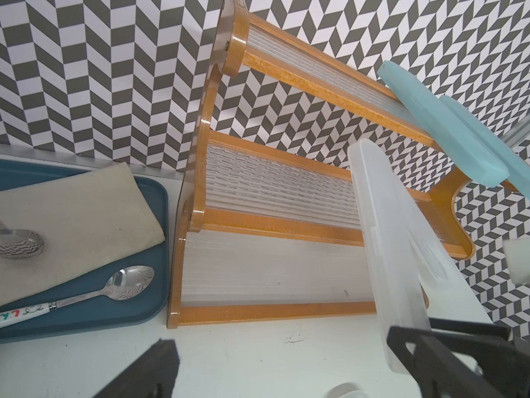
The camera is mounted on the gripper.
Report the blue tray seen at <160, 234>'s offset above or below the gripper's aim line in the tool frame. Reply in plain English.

Go 4.5 inches down.

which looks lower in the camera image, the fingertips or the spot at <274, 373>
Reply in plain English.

The spot at <274, 373> is lower in the camera image.

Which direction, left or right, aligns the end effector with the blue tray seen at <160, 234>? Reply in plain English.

Left!

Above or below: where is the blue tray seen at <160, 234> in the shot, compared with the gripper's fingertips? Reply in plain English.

The blue tray seen at <160, 234> appears above the gripper's fingertips in the shot.

